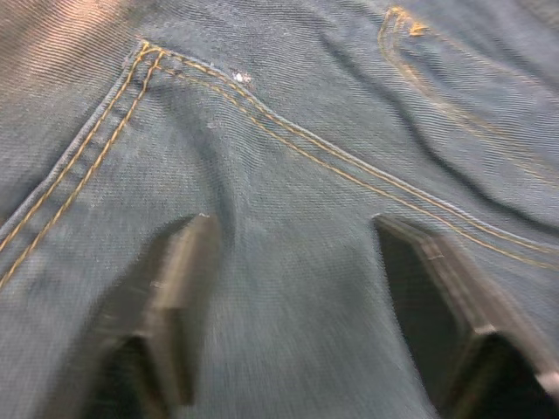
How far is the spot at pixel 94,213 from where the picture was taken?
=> 101 millimetres
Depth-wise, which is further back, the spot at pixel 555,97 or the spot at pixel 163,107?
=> the spot at pixel 555,97
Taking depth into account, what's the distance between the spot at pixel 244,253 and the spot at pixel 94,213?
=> 46 millimetres
